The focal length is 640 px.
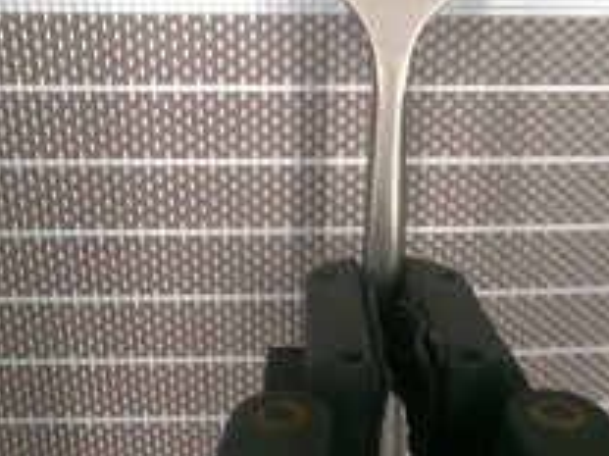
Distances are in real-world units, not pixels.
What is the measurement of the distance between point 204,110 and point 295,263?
0.033 metres

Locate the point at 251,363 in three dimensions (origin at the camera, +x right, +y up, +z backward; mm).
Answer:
(-11, -27, -127)

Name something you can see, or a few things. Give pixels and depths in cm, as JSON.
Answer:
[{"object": "metal fork", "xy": [386, 142], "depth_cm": 10.1}]

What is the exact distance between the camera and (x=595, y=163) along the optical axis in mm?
119

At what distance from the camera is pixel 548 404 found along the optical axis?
0.070 meters

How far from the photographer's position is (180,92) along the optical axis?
11.4cm

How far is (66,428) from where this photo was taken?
0.426 feet

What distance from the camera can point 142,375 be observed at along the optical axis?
12.7 cm

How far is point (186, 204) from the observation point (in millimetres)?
119

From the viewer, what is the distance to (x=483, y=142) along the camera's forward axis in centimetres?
11.7

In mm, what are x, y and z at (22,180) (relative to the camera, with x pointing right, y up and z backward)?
(-50, 8, -117)

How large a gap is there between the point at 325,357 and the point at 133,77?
64 millimetres

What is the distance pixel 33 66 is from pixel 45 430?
72 mm

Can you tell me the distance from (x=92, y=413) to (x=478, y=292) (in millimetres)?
81

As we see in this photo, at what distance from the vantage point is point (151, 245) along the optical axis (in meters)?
0.121
